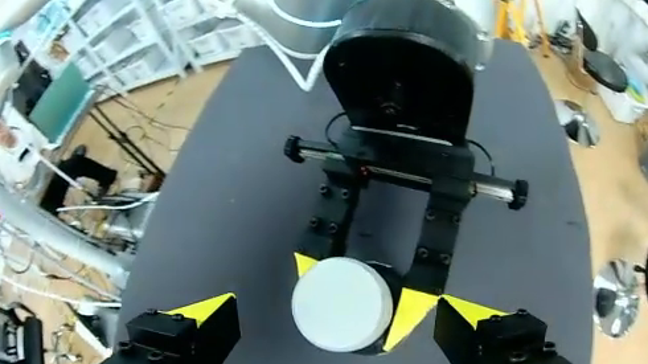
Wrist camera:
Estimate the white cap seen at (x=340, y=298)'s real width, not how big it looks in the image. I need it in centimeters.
4.1 centimeters, roughly.
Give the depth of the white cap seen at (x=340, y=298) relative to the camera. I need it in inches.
Somewhere near 4.2 inches.
